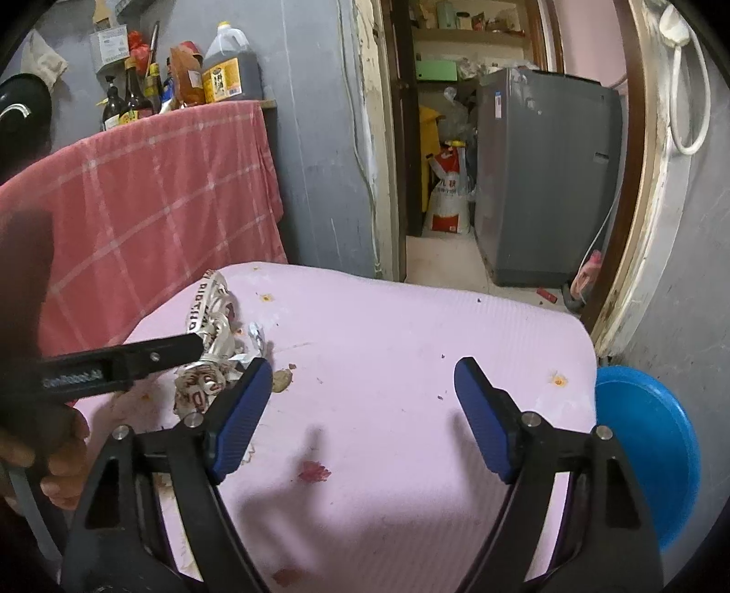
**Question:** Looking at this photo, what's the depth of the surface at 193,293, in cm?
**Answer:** 31

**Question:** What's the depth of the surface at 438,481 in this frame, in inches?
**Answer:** 5

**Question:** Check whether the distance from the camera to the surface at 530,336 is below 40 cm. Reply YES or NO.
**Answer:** YES

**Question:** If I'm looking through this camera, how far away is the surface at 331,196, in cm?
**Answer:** 64

